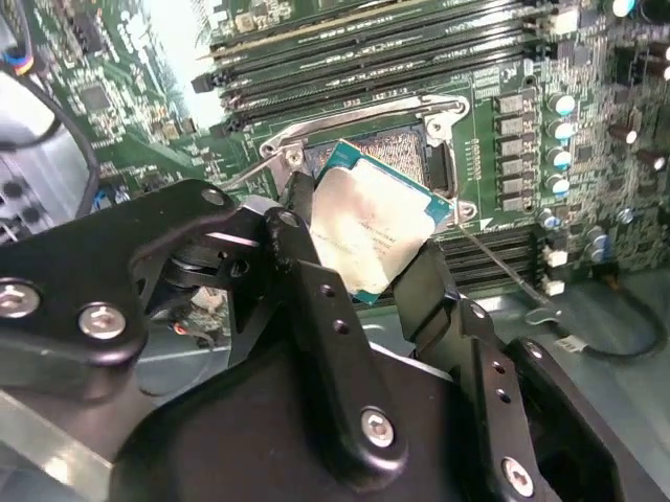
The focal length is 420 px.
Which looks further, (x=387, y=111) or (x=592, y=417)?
(x=387, y=111)

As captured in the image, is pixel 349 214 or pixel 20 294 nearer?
pixel 20 294

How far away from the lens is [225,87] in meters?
0.19

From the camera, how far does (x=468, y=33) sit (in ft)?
0.58

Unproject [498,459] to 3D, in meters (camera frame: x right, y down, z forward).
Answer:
(0.028, 0.035, 0.069)

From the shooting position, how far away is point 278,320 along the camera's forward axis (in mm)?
90

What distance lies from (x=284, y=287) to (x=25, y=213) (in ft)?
0.78

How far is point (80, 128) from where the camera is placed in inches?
8.08

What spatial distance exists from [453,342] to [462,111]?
0.13 m

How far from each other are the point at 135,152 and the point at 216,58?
2.65 inches

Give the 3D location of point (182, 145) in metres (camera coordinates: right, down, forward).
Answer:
(-0.077, -0.053, 0.211)

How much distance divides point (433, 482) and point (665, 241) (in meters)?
0.24

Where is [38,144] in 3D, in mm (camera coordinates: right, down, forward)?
(-164, -58, 227)

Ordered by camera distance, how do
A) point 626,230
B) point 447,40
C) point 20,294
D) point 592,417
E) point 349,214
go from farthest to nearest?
point 626,230
point 447,40
point 349,214
point 592,417
point 20,294

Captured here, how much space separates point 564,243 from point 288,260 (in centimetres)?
17.7

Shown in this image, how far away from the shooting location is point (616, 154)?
0.20 m

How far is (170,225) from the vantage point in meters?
0.09

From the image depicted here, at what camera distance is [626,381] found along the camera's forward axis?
19.4cm

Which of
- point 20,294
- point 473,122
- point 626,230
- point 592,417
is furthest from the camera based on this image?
point 626,230

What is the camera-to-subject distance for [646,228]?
22.8cm

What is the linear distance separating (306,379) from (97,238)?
0.04 meters

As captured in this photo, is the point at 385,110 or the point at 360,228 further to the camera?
the point at 385,110

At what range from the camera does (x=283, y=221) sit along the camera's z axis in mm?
112
